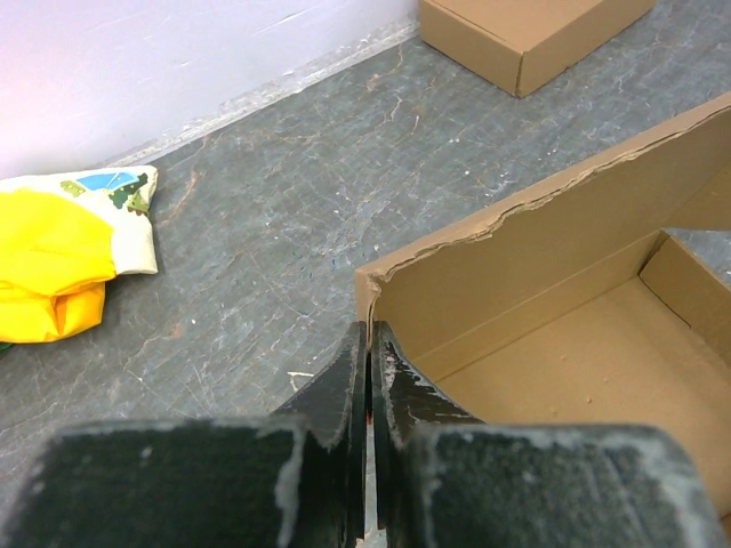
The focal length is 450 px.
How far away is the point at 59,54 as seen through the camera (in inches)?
18.33

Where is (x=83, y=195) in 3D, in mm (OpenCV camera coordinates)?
(-316, -85, 483)

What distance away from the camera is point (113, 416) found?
1.361 ft

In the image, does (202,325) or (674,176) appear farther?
(202,325)

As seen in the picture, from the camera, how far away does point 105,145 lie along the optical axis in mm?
555

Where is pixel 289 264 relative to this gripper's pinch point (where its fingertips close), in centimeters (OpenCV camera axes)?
(-8.5, -2.9, 32.2)

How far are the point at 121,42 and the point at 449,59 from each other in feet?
1.31

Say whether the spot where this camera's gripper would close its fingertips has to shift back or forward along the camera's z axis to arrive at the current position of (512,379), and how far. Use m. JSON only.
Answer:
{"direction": "forward", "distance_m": 0.220}

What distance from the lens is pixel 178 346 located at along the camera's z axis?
0.44m

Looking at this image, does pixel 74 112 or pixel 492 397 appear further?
pixel 74 112

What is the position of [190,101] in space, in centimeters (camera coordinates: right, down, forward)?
(-23.2, -21.9, 56.3)

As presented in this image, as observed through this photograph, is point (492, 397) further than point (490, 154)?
No

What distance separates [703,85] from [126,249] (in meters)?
0.67

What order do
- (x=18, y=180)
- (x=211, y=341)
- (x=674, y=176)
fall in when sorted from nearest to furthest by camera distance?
(x=674, y=176) → (x=211, y=341) → (x=18, y=180)

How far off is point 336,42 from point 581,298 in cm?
45.9

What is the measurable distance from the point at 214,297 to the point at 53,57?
12.03 inches

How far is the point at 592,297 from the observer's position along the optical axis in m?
0.39

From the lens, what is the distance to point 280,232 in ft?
1.62

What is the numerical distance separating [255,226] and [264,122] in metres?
0.17

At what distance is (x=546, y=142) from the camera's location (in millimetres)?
502

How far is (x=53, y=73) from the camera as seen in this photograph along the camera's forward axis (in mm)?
475

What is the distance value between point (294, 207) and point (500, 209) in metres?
0.36

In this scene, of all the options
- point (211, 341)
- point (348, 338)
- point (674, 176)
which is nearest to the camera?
point (348, 338)

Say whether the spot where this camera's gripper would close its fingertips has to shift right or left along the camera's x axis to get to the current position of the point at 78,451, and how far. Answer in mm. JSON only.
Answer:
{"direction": "left", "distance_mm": 20}

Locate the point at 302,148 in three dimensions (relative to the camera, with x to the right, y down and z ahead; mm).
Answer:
(-88, -155, 556)

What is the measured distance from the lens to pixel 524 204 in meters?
0.18

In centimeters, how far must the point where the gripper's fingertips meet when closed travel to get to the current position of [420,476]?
11.8
